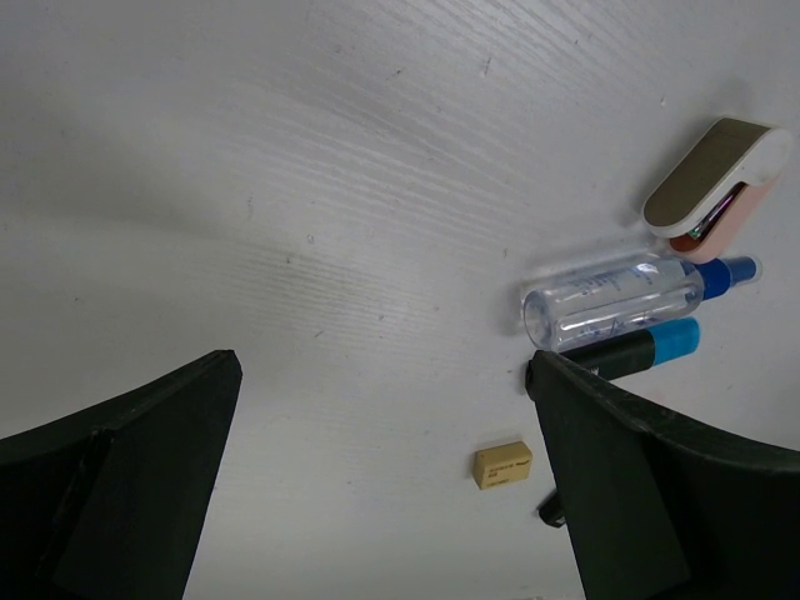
Horizontal alignment with the blue cap @ [676, 338] requires moving which way, left or right?
Answer: right
What is the forward (approach-axis) distance from the jaw tips to the blue cap @ [676, 338]? In cm, please.
Answer: 7.9 cm
